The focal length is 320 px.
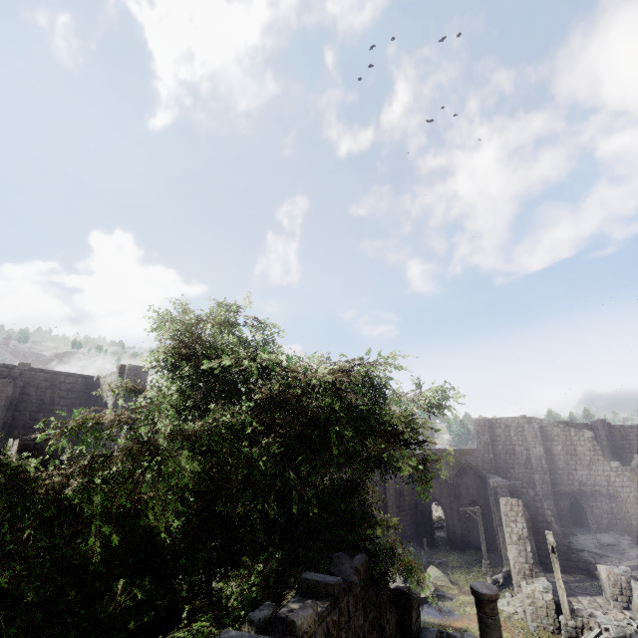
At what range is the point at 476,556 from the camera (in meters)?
30.2

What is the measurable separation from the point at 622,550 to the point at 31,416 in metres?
44.0

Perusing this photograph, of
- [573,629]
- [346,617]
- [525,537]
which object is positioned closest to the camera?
[346,617]

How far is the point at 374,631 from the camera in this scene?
717 cm

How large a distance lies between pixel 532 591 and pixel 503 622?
2456 millimetres

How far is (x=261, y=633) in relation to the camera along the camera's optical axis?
4.71m

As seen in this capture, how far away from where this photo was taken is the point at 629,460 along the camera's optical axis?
3884cm

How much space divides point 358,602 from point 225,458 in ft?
13.6

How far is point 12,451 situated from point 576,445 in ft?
149

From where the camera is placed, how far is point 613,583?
62.8 ft

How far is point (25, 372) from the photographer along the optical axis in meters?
19.5

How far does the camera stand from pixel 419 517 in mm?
35781

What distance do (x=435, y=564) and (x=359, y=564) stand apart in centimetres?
2757

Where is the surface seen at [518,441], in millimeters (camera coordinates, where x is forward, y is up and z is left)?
(35938, -13757, -22517)

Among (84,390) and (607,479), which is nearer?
(84,390)

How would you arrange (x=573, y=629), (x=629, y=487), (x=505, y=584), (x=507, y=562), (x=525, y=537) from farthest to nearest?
(x=629, y=487) → (x=507, y=562) → (x=505, y=584) → (x=525, y=537) → (x=573, y=629)

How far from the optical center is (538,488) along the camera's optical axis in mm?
33625

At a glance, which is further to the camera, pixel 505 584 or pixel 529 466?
pixel 529 466

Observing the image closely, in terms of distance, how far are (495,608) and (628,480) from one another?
122 feet

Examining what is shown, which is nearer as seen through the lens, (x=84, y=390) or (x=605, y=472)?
(x=84, y=390)

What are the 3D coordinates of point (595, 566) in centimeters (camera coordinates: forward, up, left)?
(2355, -1829, -2042)

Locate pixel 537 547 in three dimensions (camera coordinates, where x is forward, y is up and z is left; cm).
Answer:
(2512, -1802, -1723)

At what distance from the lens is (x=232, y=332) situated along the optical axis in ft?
34.2
